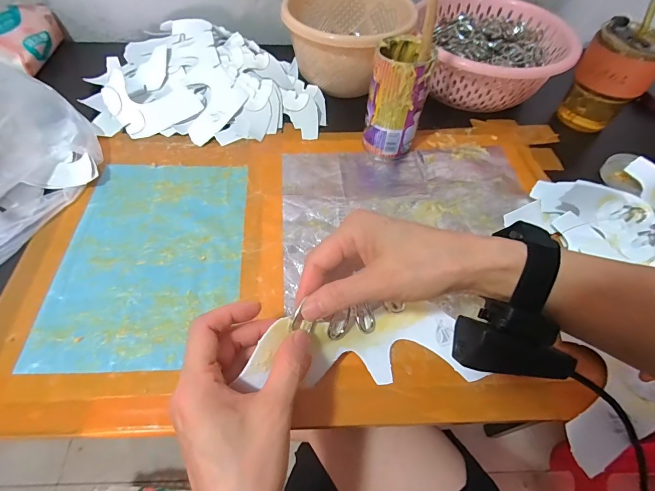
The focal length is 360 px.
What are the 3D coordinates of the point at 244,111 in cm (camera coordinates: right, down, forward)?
(-11.1, -17.8, 47.4)

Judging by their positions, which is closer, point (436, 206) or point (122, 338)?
point (122, 338)

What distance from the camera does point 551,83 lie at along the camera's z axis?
506 millimetres

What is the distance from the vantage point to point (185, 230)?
372 mm

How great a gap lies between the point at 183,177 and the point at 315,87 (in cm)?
22.6

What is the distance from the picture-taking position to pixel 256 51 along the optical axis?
0.495 m

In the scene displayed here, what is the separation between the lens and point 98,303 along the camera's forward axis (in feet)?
1.047

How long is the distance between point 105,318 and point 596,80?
1.968 ft

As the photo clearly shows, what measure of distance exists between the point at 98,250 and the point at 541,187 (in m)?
0.476

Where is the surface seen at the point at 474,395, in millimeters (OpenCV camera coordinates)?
(120, 124, 304)

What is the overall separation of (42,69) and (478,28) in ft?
2.205

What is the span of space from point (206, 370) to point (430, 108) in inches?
18.82

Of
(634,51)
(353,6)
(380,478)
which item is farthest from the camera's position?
(353,6)

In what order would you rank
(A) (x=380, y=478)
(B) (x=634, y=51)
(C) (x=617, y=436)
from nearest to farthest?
(C) (x=617, y=436) → (A) (x=380, y=478) → (B) (x=634, y=51)

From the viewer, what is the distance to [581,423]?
30.1 cm

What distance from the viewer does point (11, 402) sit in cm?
26.4

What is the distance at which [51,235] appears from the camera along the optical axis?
0.359 metres

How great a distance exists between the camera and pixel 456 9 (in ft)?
1.848

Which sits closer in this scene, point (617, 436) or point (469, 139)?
point (617, 436)

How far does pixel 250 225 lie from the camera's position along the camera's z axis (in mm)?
384

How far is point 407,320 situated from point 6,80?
55.5 centimetres

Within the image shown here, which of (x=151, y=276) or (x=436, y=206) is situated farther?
(x=436, y=206)

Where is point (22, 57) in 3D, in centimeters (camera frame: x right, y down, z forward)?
(-43.5, -26.8, 49.1)
